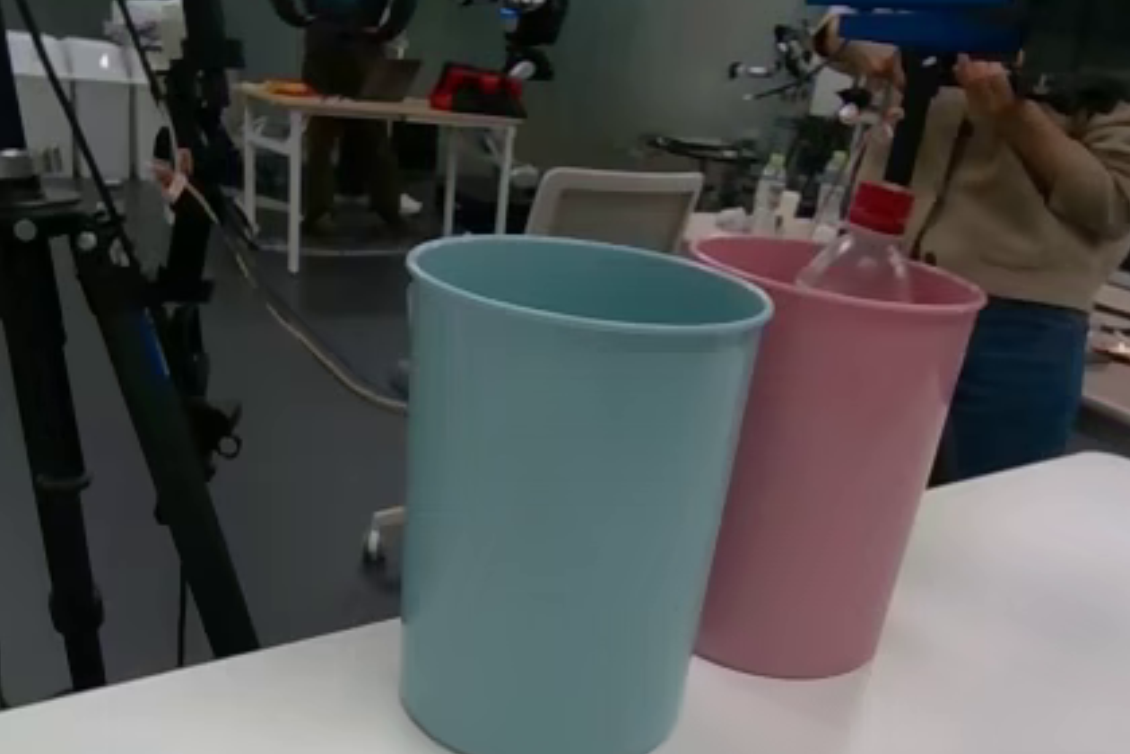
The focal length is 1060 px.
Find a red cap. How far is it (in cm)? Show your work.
Position in the image: (875, 211)
Opposite edges: (854, 201), (908, 215)
Size in the image = sqrt((908 - 854)^2 + (215 - 201)^2) = 56 px
Actual size: about 2.8 cm
Depth = focal length * actual size / size in the image = 1060 * 2.8 / 56 = 53.0 cm
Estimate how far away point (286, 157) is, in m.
4.181
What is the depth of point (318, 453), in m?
2.853
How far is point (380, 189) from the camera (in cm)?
469.4
